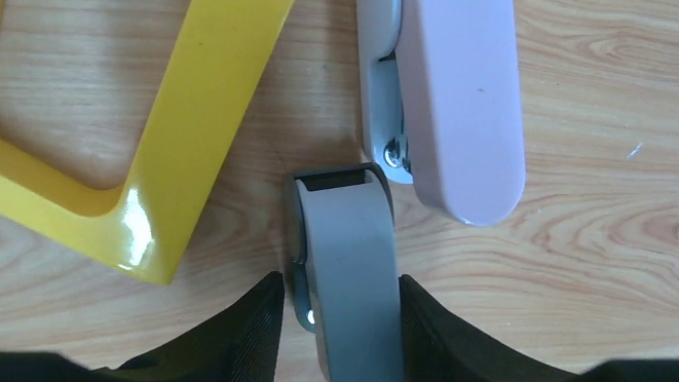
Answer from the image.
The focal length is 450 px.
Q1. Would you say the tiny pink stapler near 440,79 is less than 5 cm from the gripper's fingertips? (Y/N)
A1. N

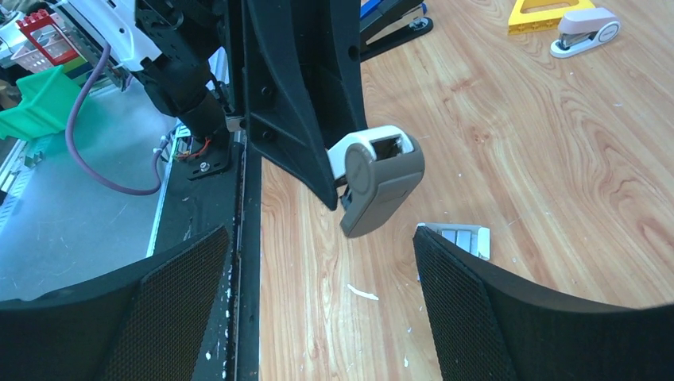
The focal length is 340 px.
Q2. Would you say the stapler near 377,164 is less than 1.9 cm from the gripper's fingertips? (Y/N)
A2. N

